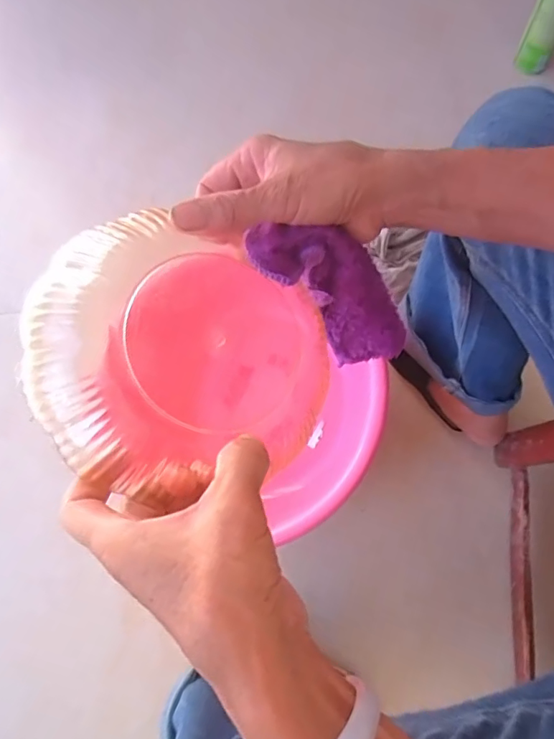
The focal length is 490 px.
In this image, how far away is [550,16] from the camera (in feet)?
2.409

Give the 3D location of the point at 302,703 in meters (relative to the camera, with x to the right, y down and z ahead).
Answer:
(0.011, 0.125, 0.184)

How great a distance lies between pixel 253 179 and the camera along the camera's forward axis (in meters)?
0.301

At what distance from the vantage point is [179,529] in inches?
8.54

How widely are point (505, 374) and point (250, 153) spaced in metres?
0.395

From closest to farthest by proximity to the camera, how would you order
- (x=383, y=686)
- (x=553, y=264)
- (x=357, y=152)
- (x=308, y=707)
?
(x=308, y=707), (x=357, y=152), (x=553, y=264), (x=383, y=686)

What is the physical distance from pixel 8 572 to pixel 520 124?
801 mm

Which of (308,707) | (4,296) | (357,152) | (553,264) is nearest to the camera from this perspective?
(308,707)

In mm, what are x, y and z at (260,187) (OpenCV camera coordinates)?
(-6, -101, 270)

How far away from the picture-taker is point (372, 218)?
28.7cm

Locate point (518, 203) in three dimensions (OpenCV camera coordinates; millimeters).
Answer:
(146, -100, 274)

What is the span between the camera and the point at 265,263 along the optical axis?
0.277 metres

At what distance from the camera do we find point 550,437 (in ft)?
1.734

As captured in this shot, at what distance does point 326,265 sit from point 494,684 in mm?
644

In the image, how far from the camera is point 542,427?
0.547 meters

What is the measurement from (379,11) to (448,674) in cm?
151.0

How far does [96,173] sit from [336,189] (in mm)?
763

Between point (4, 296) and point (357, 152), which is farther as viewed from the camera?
point (4, 296)

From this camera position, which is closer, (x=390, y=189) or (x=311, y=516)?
(x=390, y=189)

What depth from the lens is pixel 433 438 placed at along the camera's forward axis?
726 mm

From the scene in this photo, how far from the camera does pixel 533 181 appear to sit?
0.886ft

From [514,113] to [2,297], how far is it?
785mm

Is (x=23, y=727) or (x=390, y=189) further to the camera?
(x=23, y=727)
